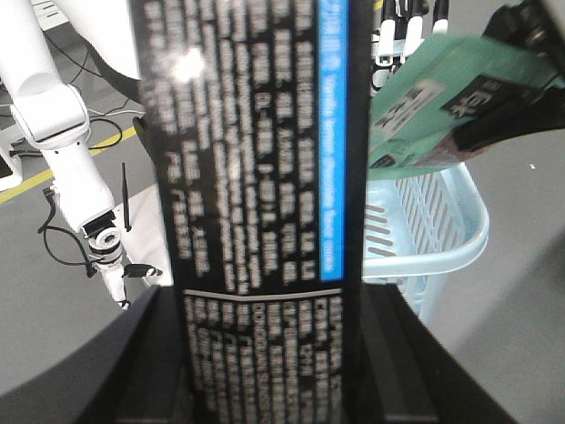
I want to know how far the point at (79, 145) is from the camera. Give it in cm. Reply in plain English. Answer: The range from the camera to the point at (79, 145) is 74.4 cm.
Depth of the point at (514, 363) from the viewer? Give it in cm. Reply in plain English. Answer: The camera depth at the point at (514, 363) is 115.8 cm.
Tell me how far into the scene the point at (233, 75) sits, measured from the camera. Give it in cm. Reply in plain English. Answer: As far as I can tell, the point at (233, 75) is 6.3 cm from the camera.
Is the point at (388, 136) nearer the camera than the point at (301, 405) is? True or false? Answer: False.
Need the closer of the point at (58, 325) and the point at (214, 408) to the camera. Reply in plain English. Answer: Between the point at (58, 325) and the point at (214, 408), the lens is nearest to the point at (214, 408).
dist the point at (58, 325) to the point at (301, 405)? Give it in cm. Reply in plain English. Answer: Going straight from the point at (58, 325) to the point at (301, 405) covers 150.4 cm.
